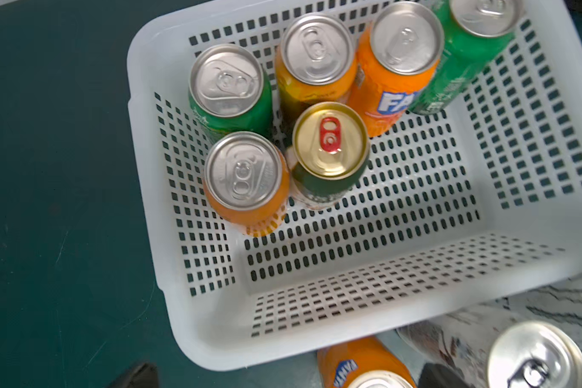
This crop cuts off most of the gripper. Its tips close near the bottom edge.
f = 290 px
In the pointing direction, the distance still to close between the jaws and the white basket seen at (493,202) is 20.6 cm.
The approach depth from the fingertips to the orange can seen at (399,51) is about 17.2 cm.
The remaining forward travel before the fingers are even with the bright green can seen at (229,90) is 16.1 cm.
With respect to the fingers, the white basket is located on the right.
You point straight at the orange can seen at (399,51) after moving 8.0 cm to the right and 9.5 cm up.
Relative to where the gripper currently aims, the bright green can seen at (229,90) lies 4.3 cm to the left and 7.2 cm up.
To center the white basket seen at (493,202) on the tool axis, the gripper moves 21.0 cm to the right and 3.0 cm down.
